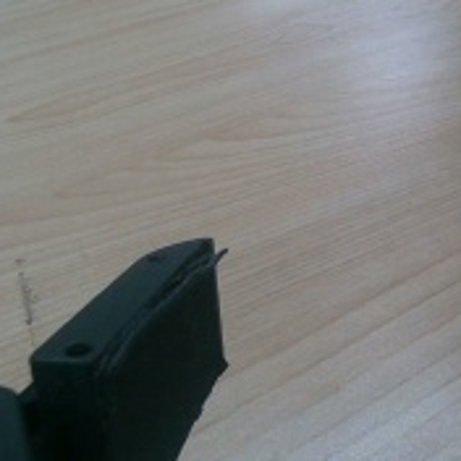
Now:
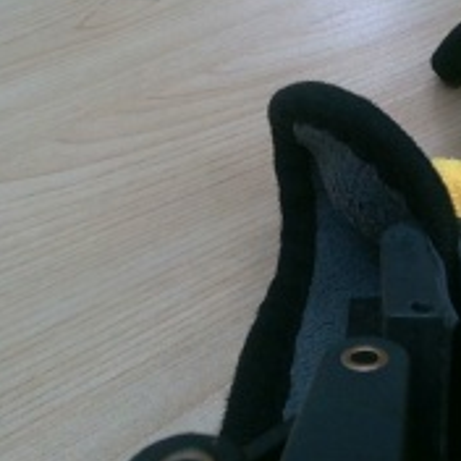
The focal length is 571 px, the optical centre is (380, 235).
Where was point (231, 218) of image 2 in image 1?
[409, 173]
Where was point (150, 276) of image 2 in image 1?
[357, 205]
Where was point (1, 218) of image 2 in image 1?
[244, 162]
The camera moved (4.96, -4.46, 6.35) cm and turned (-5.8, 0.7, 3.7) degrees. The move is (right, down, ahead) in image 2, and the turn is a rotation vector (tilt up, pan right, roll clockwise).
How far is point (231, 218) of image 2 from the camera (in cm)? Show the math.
In image 1: (409, 173)
Lens distortion: small
Corrected for the turn = (409, 173) rotated by (5.8, -0.7, -3.7) degrees = (396, 112)
Shift in x = 396 − 231 = 165 px
Pixels from centre = 396 − 380 = 16 px
Depth = (focal length × move right − pixels from centre × move ahead) ÷ shift = (571 × 4.96 − 16 × 6.35) ÷ 165 = (2832.16 − 101.6) ÷ 165 = 2730.56 ÷ 165 = 16.5 cm
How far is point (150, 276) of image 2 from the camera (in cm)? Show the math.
In image 1: (357, 205)
Lens distortion: small
Corrected for the turn = (357, 205) rotated by (5.8, -0.7, -3.7) degrees = (346, 148)
Shift in x = 346 − 150 = 196 px
Pixels from centre = 346 − 380 = -34 px
Depth = (focal length × move right − pixels from centre × move ahead) ÷ shift = (571 × 4.96 − (-34) × 6.35) ÷ 196 = (2832.16 − (-215.9)) ÷ 196 = 3048.06 ÷ 196 = 15.6 cm
